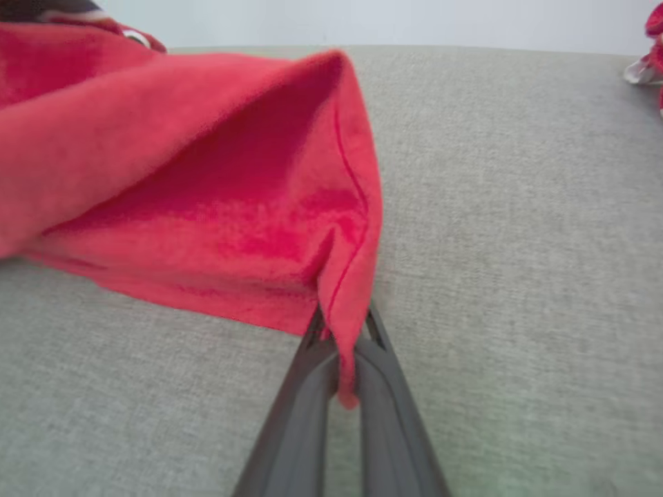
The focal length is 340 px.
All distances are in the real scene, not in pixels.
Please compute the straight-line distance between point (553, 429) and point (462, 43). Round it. 54 cm
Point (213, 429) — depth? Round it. 10 cm
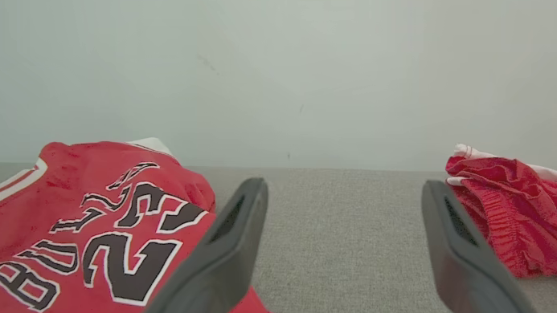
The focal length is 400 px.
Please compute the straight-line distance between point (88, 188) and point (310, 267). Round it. 22 cm
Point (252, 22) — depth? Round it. 64 cm
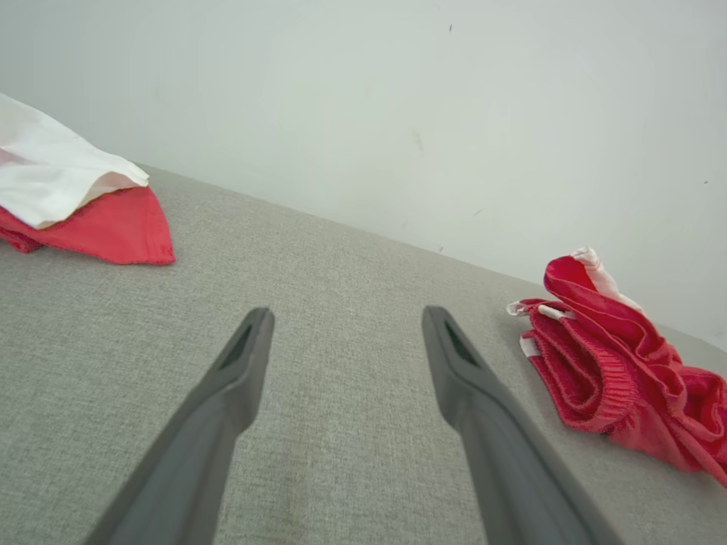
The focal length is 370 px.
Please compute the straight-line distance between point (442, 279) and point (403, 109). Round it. 35 cm
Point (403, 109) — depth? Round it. 59 cm
